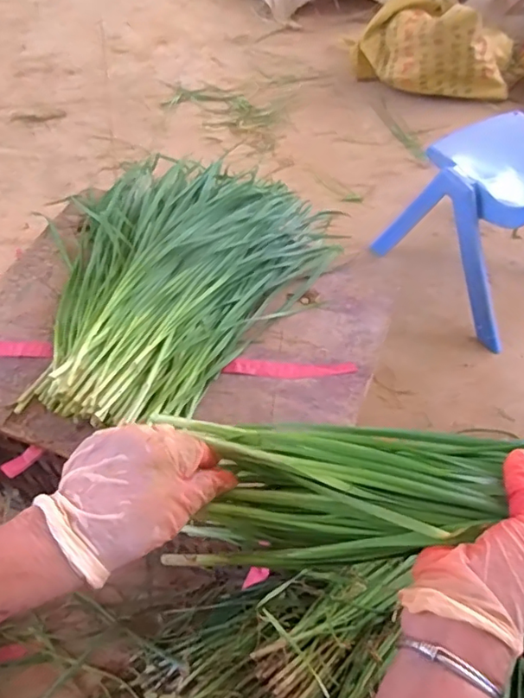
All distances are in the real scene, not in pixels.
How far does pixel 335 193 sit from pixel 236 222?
2.169 ft

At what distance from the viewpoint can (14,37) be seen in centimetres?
175.1

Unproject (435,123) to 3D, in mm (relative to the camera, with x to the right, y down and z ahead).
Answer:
(475, -617, 1525)

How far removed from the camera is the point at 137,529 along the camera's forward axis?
343 millimetres

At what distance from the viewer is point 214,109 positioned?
150.2 centimetres

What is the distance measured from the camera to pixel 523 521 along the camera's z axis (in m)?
0.328

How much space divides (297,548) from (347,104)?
4.848 ft

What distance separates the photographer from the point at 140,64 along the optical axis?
1.661 m

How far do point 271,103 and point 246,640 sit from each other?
137.4 centimetres

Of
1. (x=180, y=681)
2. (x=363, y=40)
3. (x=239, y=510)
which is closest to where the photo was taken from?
(x=239, y=510)

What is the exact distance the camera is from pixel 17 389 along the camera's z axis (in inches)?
23.99

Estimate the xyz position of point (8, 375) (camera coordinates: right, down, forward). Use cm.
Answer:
(-28.3, 2.9, 61.8)

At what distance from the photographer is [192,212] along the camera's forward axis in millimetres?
717

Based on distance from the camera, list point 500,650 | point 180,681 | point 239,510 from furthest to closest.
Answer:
point 180,681, point 239,510, point 500,650

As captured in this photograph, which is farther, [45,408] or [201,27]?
[201,27]

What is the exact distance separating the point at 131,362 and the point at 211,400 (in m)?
0.101

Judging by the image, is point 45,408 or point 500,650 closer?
point 500,650

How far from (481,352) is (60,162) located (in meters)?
1.054

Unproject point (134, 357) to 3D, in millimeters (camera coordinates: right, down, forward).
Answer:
(-129, 8, 561)

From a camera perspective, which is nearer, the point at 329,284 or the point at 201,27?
the point at 329,284

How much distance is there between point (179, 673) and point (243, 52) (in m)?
1.712

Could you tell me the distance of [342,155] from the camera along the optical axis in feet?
4.701

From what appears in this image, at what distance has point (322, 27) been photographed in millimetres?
1893
